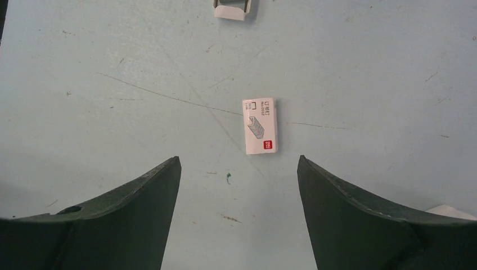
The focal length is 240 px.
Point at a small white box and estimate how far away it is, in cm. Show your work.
Pixel: (259, 107)
Edges: (259, 98), (262, 153)
Size in the image = √((262 - 259)² + (153 - 98)²) = 55 px
Real size ≈ 5.3 cm
Distance = focal length · real size / size in the image = 240 · 5.3 / 55 = 23.1 cm
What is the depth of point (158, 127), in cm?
25.0
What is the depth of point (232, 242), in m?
0.27
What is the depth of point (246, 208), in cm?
26.5
